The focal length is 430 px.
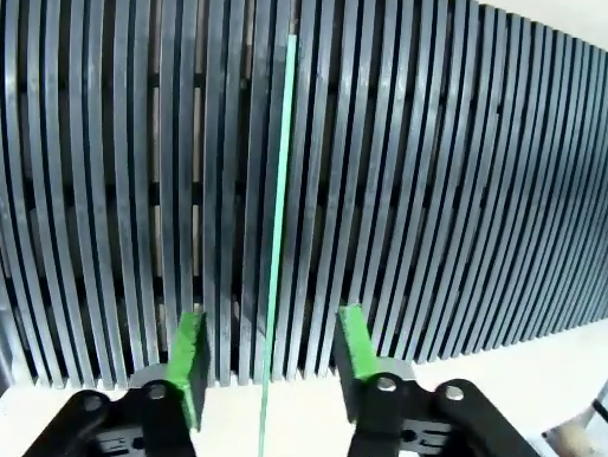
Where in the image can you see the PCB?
[282, 161]

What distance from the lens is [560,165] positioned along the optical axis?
0.190m

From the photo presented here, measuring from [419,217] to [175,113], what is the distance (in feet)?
0.353

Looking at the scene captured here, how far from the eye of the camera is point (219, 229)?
15.6 centimetres

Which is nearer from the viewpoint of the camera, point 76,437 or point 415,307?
point 76,437

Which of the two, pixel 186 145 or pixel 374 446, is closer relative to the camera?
pixel 374 446

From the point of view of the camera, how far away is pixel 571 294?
231 millimetres

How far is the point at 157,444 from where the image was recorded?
83 mm

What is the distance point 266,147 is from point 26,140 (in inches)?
3.36

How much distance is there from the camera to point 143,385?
10.7 cm

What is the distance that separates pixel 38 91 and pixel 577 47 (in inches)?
9.24

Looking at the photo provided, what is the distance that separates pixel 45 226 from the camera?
0.433ft

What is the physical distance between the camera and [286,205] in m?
0.159

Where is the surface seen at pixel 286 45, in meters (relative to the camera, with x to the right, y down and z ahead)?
(-0.005, -0.061, 0.136)

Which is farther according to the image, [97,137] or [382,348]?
[382,348]

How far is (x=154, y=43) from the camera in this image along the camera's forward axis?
12.6 centimetres

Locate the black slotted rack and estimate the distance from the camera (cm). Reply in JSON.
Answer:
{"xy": [465, 161], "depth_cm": 17.3}

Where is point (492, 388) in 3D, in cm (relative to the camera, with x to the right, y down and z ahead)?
(13.5, 11.4, 27.0)

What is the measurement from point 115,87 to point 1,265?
81mm
